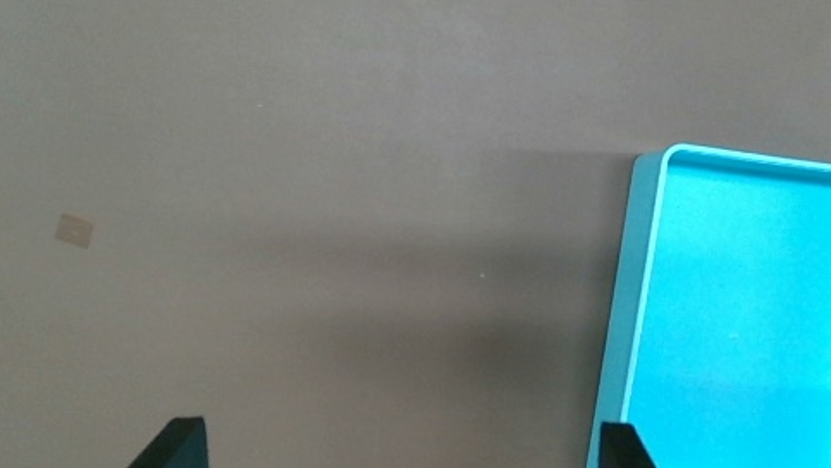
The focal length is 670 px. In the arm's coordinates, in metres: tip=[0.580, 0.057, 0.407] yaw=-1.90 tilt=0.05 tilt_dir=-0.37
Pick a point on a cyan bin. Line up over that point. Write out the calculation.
Cyan bin: pixel (642, 300)
Going straight down, the gripper lands at: (435, 237)
Error right in the picture ≈ 0.151 m
Error up in the picture ≈ -0.036 m
Picture right, in the arm's axes = (cos(yaw), sin(yaw)) = (cos(-1.90), sin(-1.90)) = (-0.323, -0.946)
Picture up, in the arm's axes = (-sin(yaw), cos(yaw)) = (0.946, -0.323)
Move = error right × picture right + error up × picture up = 0.151 × (-0.323, -0.946) + (-0.036) × (0.946, -0.323) = (-0.083, -0.131) m
Goal = tip + move = (0.580, 0.057) + (-0.083, -0.131) = (0.497, -0.074) m
Distance to move = √((-0.083)² + (-0.131)²) = 0.155 m
Lined up before the move (within 0.02 m)? 0.155 ≥ 0.02, so no
